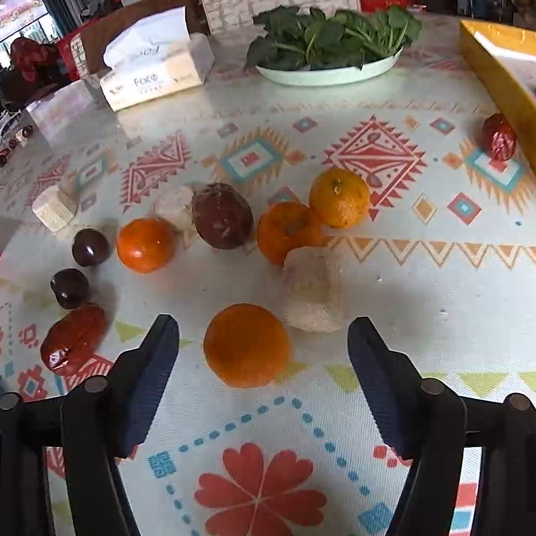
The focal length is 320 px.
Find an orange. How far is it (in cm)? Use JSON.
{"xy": [247, 349], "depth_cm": 11.7}
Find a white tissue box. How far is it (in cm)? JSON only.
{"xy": [160, 70], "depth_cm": 34.5}
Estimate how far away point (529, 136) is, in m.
0.16
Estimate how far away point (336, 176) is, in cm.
16.0
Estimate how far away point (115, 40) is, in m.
0.35
